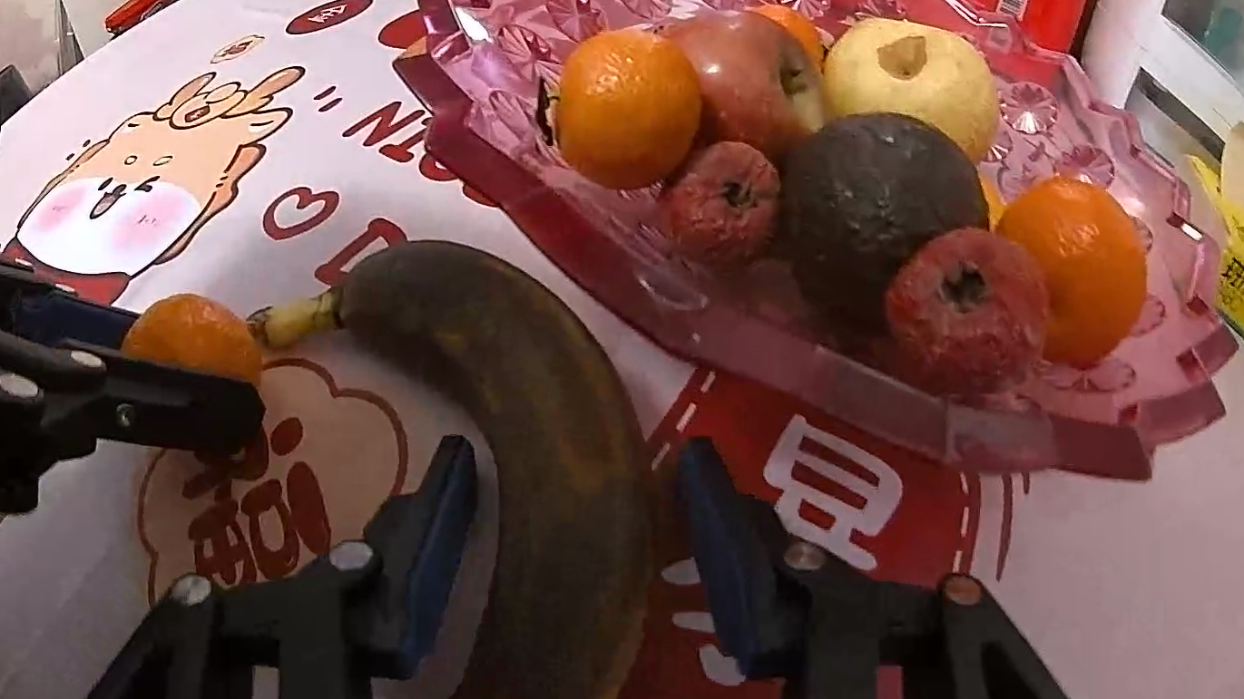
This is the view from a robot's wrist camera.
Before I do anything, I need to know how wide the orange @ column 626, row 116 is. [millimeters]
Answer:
33 mm.
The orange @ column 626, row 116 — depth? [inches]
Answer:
4.5 in.
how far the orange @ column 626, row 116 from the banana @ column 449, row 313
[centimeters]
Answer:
5.9 cm.
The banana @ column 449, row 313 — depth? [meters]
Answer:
0.123 m.
